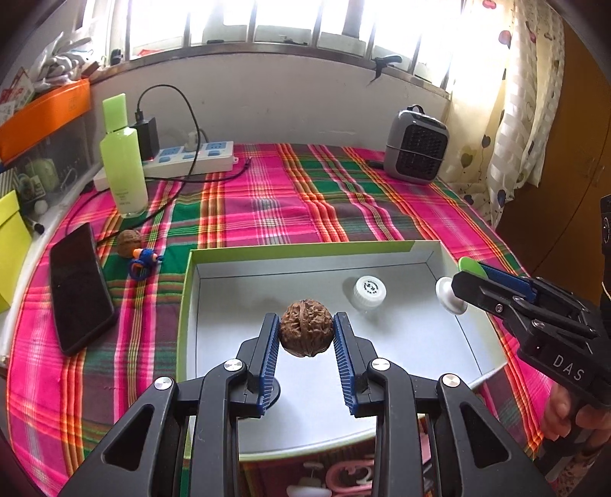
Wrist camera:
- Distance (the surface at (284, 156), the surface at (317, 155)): 0.065 m.
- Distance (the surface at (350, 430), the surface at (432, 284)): 0.169 m.
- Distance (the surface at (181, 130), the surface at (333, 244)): 0.457 m.
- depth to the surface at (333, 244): 0.194 m.
